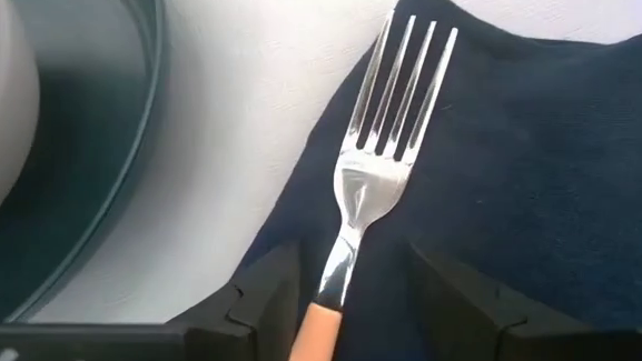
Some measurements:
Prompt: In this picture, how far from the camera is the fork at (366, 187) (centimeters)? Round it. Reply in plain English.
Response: The depth of the fork at (366, 187) is 11 cm.

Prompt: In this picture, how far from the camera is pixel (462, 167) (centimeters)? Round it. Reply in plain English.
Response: The depth of pixel (462, 167) is 11 cm.

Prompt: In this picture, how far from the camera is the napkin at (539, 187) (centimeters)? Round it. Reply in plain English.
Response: The depth of the napkin at (539, 187) is 11 cm.

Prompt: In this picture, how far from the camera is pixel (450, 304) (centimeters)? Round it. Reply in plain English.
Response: The depth of pixel (450, 304) is 8 cm.

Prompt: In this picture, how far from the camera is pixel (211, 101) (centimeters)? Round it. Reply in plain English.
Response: The depth of pixel (211, 101) is 14 cm.

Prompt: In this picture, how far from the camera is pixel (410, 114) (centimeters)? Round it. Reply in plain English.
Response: The depth of pixel (410, 114) is 12 cm.

